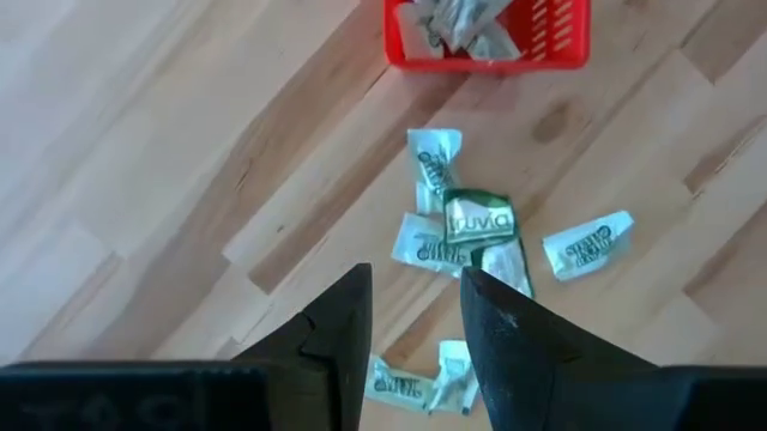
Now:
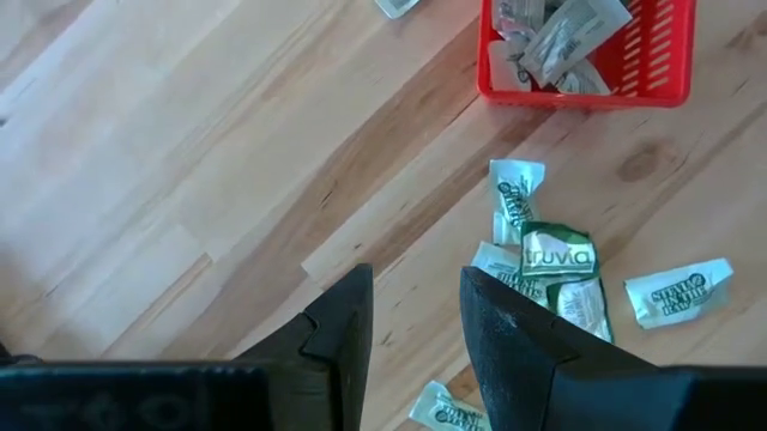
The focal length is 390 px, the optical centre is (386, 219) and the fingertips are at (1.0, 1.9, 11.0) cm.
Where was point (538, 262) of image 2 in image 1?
[462, 229]
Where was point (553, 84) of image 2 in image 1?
[464, 48]
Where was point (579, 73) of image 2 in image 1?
[489, 36]
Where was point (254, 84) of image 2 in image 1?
[144, 58]
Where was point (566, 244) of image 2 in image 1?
[487, 209]
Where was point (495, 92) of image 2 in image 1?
[406, 61]
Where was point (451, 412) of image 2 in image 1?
[389, 380]
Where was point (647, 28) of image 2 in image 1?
out of view
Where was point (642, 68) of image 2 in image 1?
[549, 29]
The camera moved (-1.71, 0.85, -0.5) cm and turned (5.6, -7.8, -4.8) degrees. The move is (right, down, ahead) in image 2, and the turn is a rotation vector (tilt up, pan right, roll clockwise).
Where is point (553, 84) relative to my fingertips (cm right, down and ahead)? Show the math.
Same point in image 1: (464, 48)
Lens distortion: small
Without the rotation = (464, 48) rotated by (-5.6, 7.8, 4.8) degrees = (530, 95)
Parallax in x = 530 - 553 = -23 px
Pixels from centre = 530 - 386 = 144 px
Depth = (focal length * move right - pixels from centre * move ahead) / parallax = (390 * (-1.71) - 144 * (-0.5)) / (-23) = (-666.9 - (-72)) / (-23) = -594.9 / (-23) = 25.9 cm
Right of the camera ≈ 11.2 cm
Down from the camera ≈ -9.1 cm
Offset = (right, down, depth) - fingertips = (11.2, -9.1, 25.9) - (1.0, 1.9, 11.0) = (10.2, -11.0, 14.9) cm
Between the fingers? no
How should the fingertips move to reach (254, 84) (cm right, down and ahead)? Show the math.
Same point in image 1: (144, 58)
Lens distortion: small, but the parallax is too slight for a reliable depth
Estimated depth ≈ 29.0 cm
Right of the camera = (x - centre x) * depth / focal length = (254 - 386) * 29.0 / 390 = -9.8 cm
Down from the camera = (y - centre y) * depth / focal length = (84 - 219) * 29.0 / 390 = -10.0 cm
Offset = (right, down, depth) - fingertips = (-9.8, -10.0, 29.0) - (1.0, 1.9, 11.0) = (-10.8, -11.9, 18.0) cm
Between the fingers? no
